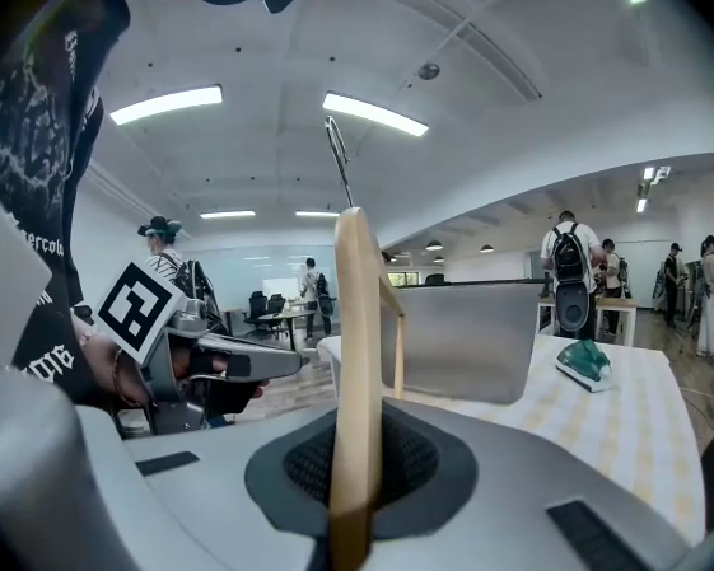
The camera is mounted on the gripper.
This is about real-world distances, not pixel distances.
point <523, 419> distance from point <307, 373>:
2.7 meters.
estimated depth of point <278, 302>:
5.5 meters.
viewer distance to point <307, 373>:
2.6 meters.
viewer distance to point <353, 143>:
3.8 meters.
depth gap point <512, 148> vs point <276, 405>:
0.5 meters.
